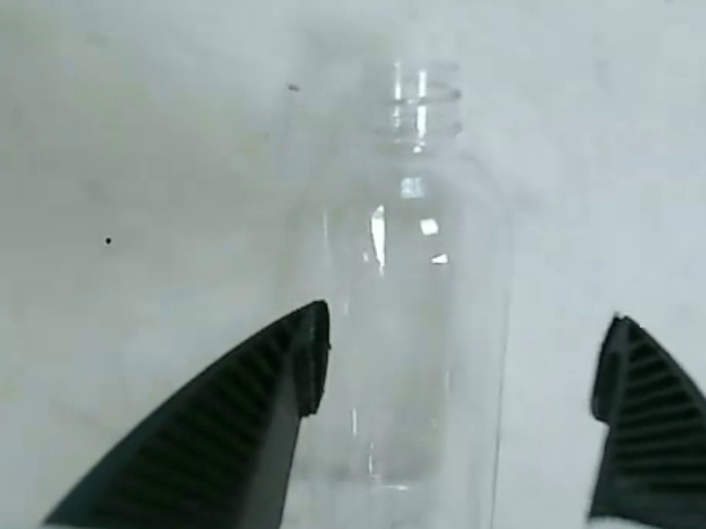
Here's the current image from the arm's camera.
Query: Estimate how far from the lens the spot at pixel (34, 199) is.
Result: The camera is 6.7 inches from the spot at pixel (34, 199).
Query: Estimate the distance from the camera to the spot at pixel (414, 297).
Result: Depth: 6.8 inches.
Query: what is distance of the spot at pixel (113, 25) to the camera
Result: The spot at pixel (113, 25) sits about 6.2 inches away.
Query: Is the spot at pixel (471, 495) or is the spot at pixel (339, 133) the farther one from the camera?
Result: The spot at pixel (471, 495).
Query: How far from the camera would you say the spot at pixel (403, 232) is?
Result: Around 6.6 inches.
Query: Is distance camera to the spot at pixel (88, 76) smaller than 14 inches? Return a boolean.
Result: true
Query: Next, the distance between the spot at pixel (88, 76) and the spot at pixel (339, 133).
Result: Best guess: 2.3 inches.
